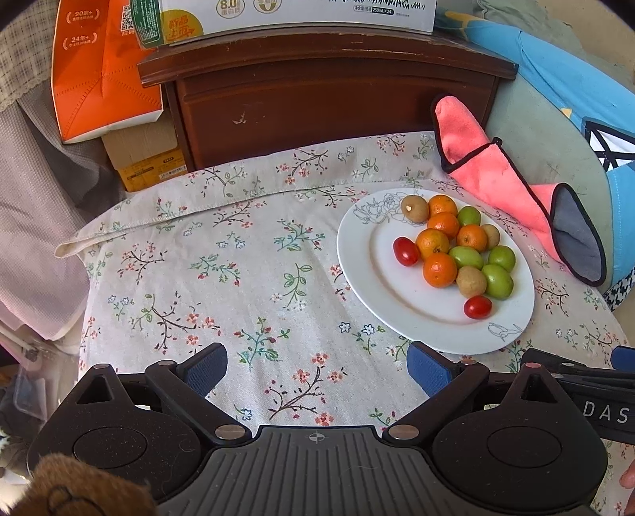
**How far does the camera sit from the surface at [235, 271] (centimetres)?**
The depth is 25.8 cm.

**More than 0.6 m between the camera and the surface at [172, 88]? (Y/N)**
N

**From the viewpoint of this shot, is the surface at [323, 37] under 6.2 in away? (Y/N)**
N

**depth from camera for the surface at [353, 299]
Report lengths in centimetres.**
The camera is 24.4 cm from the surface at [353, 299].

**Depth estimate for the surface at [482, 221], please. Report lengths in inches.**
That's 11.7 in.

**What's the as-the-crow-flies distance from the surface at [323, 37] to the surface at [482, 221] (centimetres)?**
Estimated: 26.3 cm.

